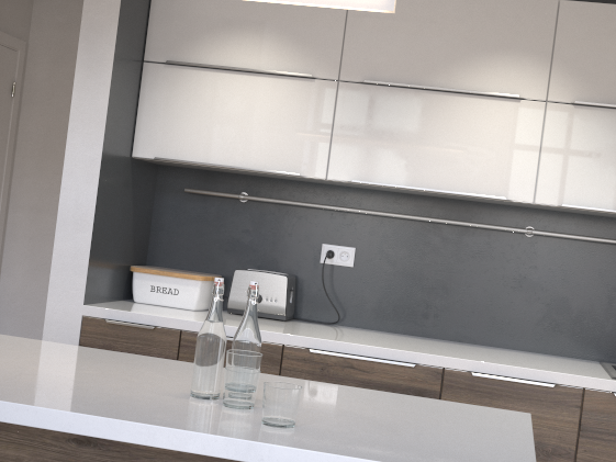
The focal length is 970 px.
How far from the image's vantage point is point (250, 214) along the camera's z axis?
14.1 ft

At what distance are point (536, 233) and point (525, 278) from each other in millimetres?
198

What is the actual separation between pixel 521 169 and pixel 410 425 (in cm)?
185

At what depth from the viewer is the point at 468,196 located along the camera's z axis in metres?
3.80

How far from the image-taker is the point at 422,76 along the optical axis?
3822mm

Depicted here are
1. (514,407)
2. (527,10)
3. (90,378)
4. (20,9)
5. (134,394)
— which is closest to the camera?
(134,394)

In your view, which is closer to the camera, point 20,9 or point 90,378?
point 90,378

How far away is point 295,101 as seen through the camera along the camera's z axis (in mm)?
3926

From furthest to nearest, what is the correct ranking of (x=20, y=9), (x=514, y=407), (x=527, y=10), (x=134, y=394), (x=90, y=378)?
1. (x=20, y=9)
2. (x=527, y=10)
3. (x=514, y=407)
4. (x=90, y=378)
5. (x=134, y=394)

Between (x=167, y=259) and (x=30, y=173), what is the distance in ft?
5.98

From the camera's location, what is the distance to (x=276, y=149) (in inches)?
155

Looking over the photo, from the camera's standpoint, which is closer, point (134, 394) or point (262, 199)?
point (134, 394)

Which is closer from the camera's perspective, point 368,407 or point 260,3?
point 368,407

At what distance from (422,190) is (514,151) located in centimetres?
39

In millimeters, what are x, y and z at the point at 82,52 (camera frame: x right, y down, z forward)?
(-866, -691, 3817)

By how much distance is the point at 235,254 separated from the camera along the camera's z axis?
14.1 feet

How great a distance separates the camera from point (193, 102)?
4.01 metres

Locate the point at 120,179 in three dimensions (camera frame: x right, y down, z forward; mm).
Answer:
(-758, -209, 3989)

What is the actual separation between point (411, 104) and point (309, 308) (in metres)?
1.01

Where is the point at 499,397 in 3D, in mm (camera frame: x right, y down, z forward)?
(685, 599, 3456)

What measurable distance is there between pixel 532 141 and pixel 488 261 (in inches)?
23.4

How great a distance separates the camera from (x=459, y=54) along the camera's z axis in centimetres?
379

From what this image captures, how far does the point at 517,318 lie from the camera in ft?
13.2
